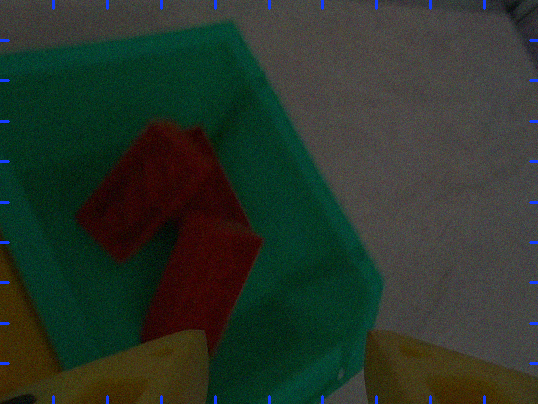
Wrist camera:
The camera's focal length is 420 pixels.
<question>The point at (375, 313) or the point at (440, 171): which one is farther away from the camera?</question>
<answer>the point at (440, 171)</answer>
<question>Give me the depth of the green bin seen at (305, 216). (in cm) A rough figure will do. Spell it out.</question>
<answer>nineteen centimetres</answer>
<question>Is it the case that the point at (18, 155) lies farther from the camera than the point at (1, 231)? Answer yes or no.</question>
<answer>yes</answer>
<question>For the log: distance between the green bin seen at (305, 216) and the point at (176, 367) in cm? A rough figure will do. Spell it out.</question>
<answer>thirteen centimetres</answer>
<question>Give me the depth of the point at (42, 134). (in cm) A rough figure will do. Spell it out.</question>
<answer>nineteen centimetres</answer>
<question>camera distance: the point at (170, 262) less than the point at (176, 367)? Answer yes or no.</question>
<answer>no</answer>
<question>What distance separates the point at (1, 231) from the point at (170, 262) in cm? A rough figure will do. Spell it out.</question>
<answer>seven centimetres</answer>
